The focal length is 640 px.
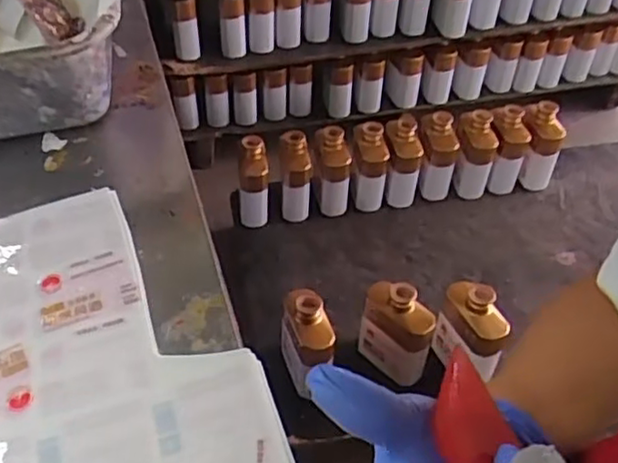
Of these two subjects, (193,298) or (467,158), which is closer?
(193,298)

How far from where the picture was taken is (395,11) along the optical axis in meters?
1.412

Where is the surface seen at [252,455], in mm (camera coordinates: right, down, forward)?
(-34, 135, 384)

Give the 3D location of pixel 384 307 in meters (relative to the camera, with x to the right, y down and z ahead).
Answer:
(0.110, 0.111, 0.942)

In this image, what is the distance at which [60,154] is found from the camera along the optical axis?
58.9 cm

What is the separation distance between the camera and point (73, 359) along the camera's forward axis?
1.433ft

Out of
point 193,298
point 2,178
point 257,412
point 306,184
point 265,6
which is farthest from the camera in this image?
point 265,6

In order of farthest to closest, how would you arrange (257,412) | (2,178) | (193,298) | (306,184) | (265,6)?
(265,6), (306,184), (2,178), (193,298), (257,412)

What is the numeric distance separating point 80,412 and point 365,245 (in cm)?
84.8

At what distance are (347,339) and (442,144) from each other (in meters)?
0.418

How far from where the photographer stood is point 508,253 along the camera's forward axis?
3.952 feet

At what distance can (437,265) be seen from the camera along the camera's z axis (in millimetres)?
1174

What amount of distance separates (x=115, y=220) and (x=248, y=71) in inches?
36.88

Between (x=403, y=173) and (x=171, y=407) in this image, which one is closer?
(x=171, y=407)

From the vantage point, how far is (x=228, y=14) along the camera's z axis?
1337 mm

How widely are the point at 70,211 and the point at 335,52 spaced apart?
996mm

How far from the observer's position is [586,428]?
1.076 ft

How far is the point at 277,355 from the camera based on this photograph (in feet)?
3.324

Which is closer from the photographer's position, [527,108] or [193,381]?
[193,381]

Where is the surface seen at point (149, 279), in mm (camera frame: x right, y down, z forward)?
(-121, 36, 482)

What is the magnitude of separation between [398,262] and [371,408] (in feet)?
3.163

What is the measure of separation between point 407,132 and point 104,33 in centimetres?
74.8

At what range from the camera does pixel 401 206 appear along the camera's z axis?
129.1cm
